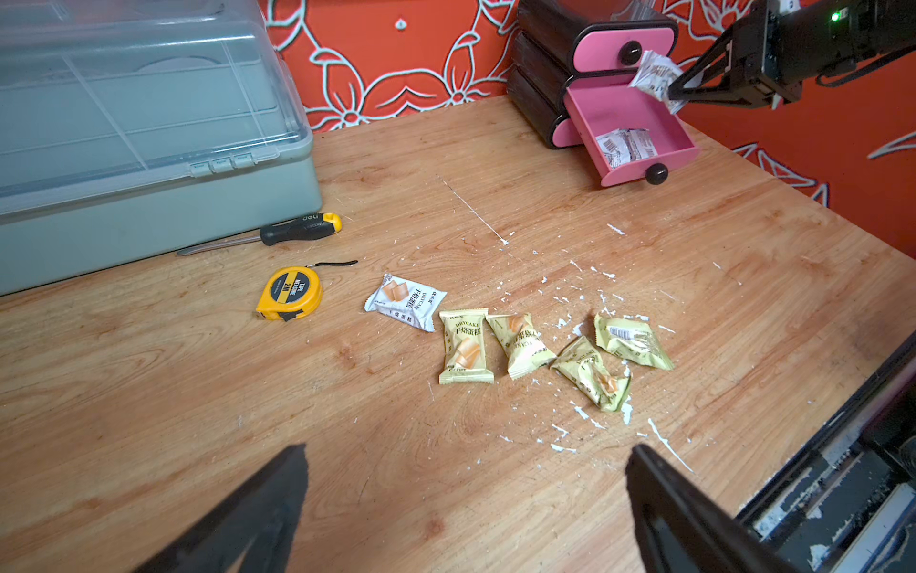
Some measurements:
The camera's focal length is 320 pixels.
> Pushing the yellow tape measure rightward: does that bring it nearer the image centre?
yes
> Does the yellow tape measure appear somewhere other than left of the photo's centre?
no
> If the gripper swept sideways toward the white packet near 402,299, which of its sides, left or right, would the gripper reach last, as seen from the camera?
left
